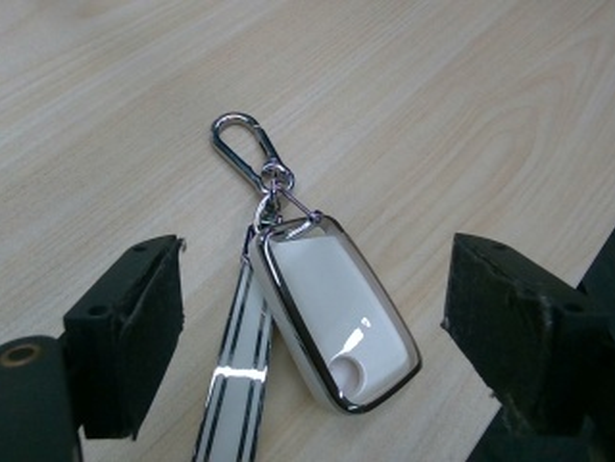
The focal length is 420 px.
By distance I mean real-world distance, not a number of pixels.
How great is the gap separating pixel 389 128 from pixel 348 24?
66 millimetres

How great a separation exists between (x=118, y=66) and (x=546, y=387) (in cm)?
19.3

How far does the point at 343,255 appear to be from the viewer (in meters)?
0.15

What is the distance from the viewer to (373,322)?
0.14m

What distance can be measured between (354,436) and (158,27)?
194mm

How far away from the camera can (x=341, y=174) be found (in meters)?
0.18

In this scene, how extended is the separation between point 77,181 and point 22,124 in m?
0.04

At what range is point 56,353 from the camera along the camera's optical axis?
0.06 meters

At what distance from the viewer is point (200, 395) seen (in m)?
0.14

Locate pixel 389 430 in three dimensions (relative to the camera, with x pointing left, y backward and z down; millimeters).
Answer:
(-28, -145, 69)

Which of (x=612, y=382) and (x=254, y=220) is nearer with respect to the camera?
(x=612, y=382)

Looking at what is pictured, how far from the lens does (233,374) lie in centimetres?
13.4

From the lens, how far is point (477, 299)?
0.09 m

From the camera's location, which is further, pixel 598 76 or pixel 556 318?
pixel 598 76

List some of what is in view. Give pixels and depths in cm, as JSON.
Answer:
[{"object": "white key fob", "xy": [341, 318], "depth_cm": 14.0}, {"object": "carabiner", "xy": [243, 145], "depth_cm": 17.7}]

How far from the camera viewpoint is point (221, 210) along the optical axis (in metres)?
0.16

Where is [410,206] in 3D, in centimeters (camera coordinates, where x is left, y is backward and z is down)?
(-4.4, -18.2, -1.0)
